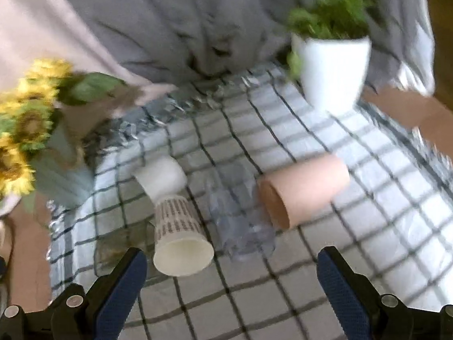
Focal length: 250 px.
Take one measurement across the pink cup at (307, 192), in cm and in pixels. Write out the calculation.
True span ≈ 6.4 cm
Edges: (294, 163), (317, 211)
Apparent span = √((317 − 294)² + (211 − 163)²) = 53 px
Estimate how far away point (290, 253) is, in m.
0.30
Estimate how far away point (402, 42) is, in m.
0.35
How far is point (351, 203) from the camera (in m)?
0.32
